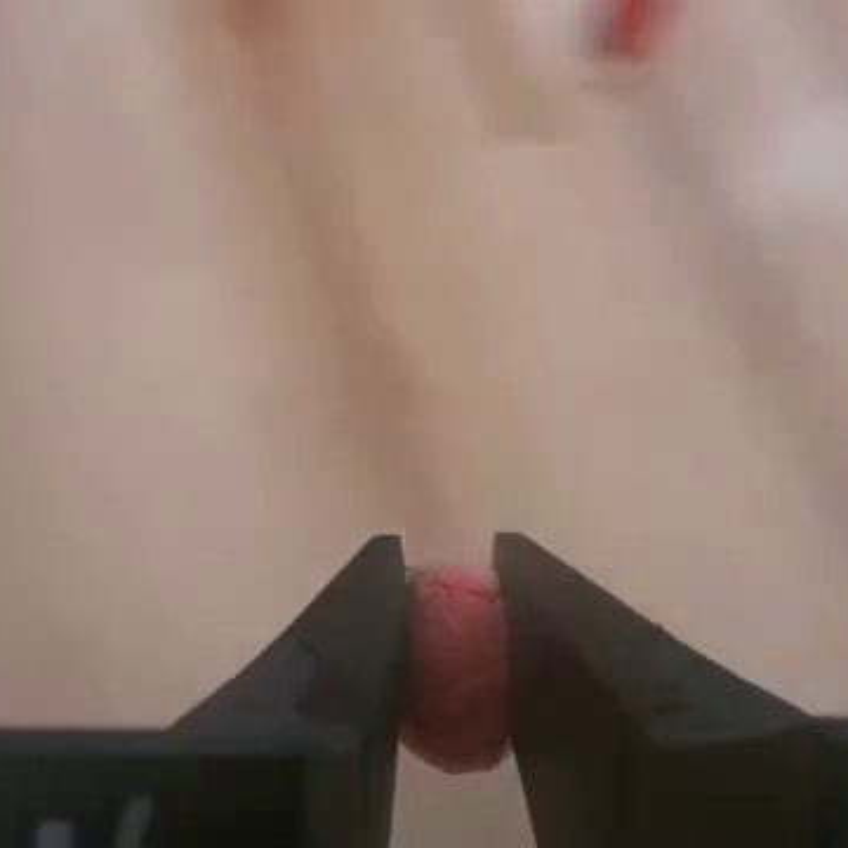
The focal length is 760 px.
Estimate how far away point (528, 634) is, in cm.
8.5
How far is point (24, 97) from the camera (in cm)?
25.1
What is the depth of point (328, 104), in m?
0.262
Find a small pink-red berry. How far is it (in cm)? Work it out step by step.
Position in the image: (455, 660)
Endpoints: (453, 771), (460, 566)
Size in the image = sqrt((460 - 453)^2 + (771 - 566)^2) = 205 px
Real size ≈ 2.4 cm
Distance from the camera = focal length * real size / size in the image = 760 * 2.4 / 205 = 8.9 cm
